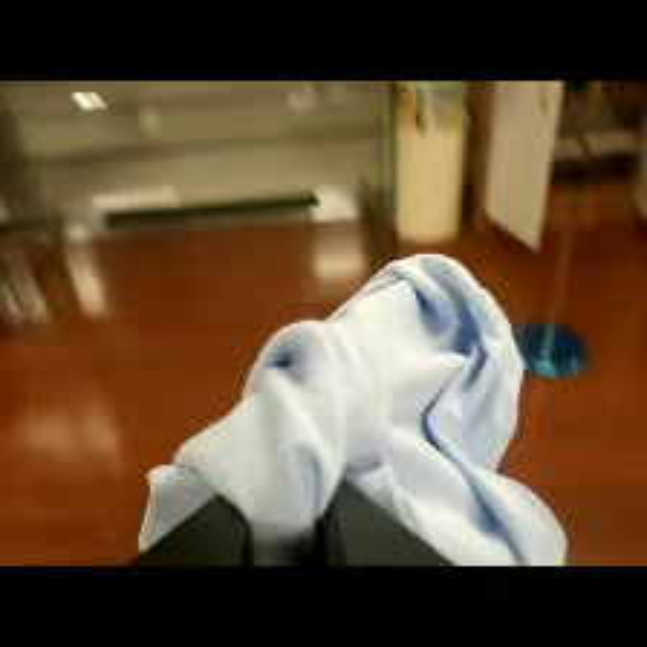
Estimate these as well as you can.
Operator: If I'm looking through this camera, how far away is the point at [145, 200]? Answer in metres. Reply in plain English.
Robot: Relative to the camera, the point at [145, 200] sits at a depth of 2.662 metres.
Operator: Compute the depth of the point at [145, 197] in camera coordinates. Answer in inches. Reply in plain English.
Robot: The camera sees the point at [145, 197] at a depth of 104.6 inches.
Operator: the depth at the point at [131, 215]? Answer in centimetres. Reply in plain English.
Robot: In this image, the depth of the point at [131, 215] is roughly 269.0 centimetres.
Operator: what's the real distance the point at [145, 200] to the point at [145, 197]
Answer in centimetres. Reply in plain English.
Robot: distance from the point at [145, 200] to the point at [145, 197] is roughly 1.1 centimetres
